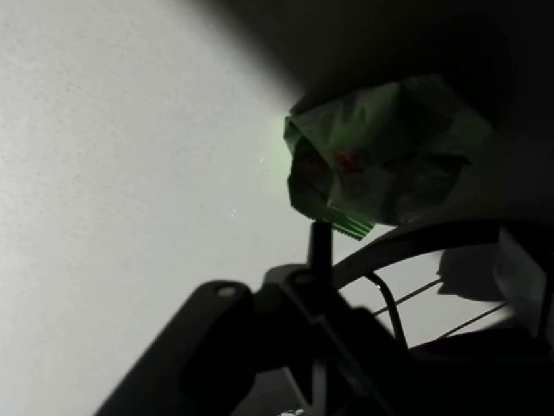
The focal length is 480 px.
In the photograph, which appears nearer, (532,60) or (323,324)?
(323,324)

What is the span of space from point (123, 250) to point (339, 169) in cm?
12.8

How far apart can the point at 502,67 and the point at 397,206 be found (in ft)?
0.223

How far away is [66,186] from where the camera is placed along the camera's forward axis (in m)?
0.209

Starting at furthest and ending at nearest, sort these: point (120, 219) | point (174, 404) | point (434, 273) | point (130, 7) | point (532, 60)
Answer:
point (434, 273) → point (120, 219) → point (532, 60) → point (130, 7) → point (174, 404)

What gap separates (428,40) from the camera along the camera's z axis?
167 mm

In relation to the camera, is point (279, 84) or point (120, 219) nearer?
point (279, 84)

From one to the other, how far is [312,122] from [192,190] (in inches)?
2.78

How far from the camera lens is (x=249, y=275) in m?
0.274

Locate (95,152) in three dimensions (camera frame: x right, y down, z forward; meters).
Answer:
(-0.070, -0.022, 0.197)

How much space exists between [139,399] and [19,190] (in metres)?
0.152

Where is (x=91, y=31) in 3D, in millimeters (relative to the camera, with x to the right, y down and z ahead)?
(-58, -56, 158)

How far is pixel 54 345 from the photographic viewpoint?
0.312 m

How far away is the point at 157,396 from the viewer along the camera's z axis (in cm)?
8.7

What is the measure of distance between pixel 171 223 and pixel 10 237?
0.070 meters

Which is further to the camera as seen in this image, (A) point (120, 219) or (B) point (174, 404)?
(A) point (120, 219)

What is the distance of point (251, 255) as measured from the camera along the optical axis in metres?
0.259

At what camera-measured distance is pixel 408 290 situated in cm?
30.4

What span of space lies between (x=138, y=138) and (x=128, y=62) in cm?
3.3

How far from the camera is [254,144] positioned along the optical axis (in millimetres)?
199

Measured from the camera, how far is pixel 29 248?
237 millimetres

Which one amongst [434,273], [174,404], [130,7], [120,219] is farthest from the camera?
[434,273]

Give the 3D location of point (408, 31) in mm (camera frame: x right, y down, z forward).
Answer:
(46, -61, 164)
